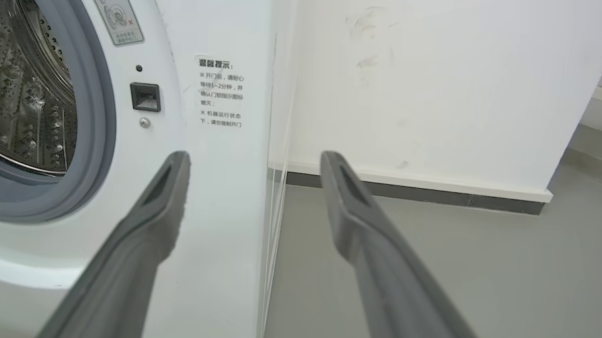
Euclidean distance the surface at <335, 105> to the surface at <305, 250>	36.6 cm
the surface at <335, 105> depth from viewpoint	86.1 cm
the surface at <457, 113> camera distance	84.5 cm
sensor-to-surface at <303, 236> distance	81.8 cm
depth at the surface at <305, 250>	78.1 cm
